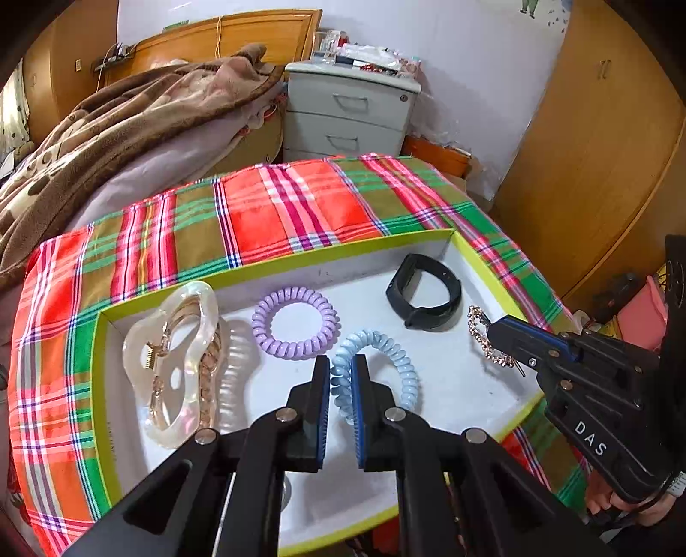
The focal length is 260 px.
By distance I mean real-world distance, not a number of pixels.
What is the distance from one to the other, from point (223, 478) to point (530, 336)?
0.156 metres

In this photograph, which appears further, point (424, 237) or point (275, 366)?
point (424, 237)

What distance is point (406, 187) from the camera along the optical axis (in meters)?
0.285

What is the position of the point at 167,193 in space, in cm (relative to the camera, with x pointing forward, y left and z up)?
(22.5, 18.4, 10.9)

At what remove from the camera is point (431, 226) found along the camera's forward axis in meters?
0.255

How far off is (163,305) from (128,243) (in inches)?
4.94

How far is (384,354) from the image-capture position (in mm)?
164

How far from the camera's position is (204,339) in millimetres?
116

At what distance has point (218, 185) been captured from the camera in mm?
239

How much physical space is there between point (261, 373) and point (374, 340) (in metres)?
0.068

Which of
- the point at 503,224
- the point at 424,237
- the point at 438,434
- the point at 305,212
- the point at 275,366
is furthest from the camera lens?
the point at 503,224

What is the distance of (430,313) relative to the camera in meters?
0.166

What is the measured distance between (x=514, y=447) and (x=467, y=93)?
4.246ft

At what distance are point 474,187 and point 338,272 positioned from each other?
1.338m

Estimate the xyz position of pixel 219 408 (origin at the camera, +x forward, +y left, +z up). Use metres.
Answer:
(0.127, 0.067, -0.064)

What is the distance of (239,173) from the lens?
250 millimetres

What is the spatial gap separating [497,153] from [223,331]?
1395mm

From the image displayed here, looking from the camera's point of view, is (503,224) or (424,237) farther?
(503,224)

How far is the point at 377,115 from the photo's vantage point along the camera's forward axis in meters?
0.648

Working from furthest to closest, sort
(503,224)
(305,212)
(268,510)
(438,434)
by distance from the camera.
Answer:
(503,224)
(305,212)
(438,434)
(268,510)

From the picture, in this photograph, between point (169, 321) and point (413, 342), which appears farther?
point (413, 342)

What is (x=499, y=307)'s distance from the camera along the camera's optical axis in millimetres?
178

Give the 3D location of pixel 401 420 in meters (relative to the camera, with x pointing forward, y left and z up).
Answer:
(0.074, -0.019, -0.039)
